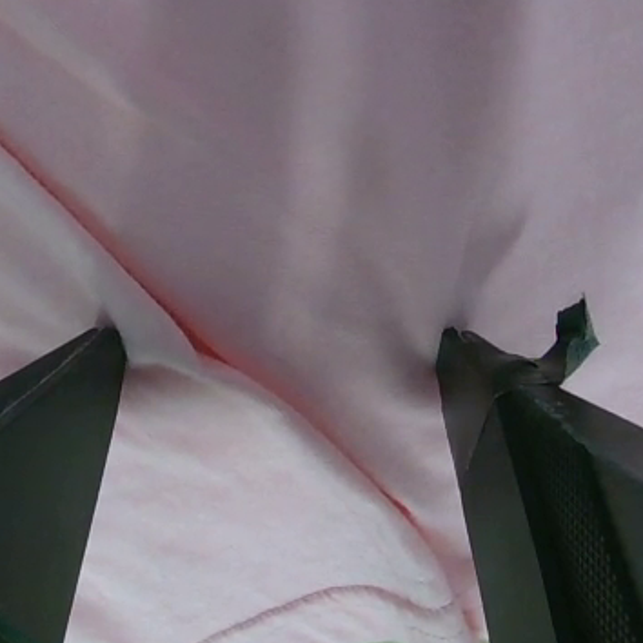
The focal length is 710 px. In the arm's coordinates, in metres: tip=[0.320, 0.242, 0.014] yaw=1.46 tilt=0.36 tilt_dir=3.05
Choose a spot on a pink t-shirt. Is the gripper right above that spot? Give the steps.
Pink t-shirt: pixel (289, 104)
Where the gripper would land: (276, 351)
Gap right in the image ~ 0.002 m
Gap up in the image ~ 0.053 m
Image right, in the arm's axes = (cos(yaw), sin(yaw)) = (cos(1.46), sin(1.46)) = (0.111, 0.994)
Image up, in the arm's axes = (-sin(yaw), cos(yaw)) = (-0.994, 0.111)
Move = gap right * image right + gap up * image up = 0.002 * (0.111, 0.994) + 0.053 * (-0.994, 0.111) = (-0.052, 0.008) m
Goal = tip + move = (0.320, 0.242) + (-0.052, 0.008) = (0.268, 0.250) m
Length of the move = sqrt((-0.052)**2 + 0.008**2) = 0.053 m
Lined up (within 0.02 m)? 0.053 >= 0.02, so no
